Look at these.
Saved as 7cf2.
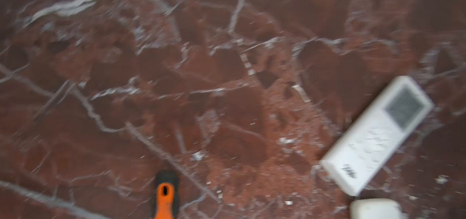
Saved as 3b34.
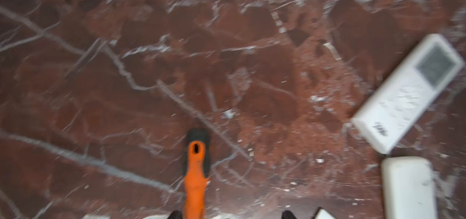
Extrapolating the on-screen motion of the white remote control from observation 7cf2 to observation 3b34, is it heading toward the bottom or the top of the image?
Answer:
The top
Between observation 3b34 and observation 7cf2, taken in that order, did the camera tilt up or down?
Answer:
Up
